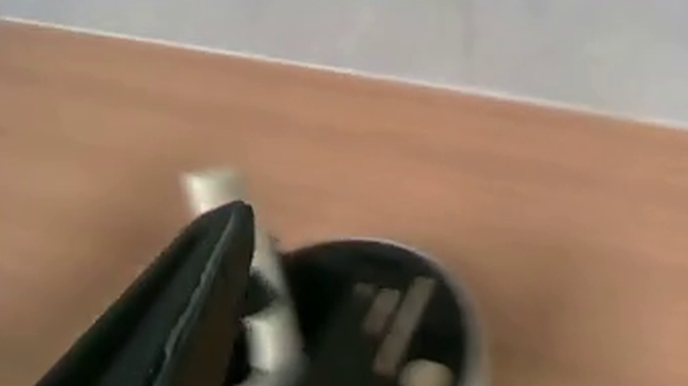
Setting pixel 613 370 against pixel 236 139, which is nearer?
pixel 613 370

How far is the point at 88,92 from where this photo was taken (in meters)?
1.042

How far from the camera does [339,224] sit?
0.718m

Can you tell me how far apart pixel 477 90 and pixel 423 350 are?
53.7cm

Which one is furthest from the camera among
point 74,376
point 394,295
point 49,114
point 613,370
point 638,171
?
point 49,114

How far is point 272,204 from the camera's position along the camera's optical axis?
2.523ft

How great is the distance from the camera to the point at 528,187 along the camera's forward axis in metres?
0.715

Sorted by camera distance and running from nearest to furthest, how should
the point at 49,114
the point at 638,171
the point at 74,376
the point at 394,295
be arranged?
the point at 74,376, the point at 394,295, the point at 638,171, the point at 49,114

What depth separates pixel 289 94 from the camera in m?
0.924

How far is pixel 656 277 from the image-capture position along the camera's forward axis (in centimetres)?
58.7

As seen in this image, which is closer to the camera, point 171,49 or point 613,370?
point 613,370

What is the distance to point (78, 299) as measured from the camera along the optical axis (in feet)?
2.338

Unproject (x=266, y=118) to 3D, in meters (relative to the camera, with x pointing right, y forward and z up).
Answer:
(-0.098, 0.911, 0.096)

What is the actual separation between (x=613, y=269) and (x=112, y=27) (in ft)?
2.714

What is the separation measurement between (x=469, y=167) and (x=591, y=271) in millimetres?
208

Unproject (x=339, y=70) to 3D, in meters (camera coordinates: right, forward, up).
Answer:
(-0.002, 0.909, 0.163)

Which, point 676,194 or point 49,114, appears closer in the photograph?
point 676,194

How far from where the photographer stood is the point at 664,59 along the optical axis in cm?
67.2

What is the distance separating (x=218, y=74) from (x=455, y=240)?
1.538 feet

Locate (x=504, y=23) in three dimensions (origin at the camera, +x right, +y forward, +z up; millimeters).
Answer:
(182, 743, 192)

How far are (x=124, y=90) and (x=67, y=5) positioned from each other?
178 mm

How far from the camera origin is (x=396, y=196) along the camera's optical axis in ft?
2.453

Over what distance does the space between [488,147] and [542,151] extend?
0.217 feet
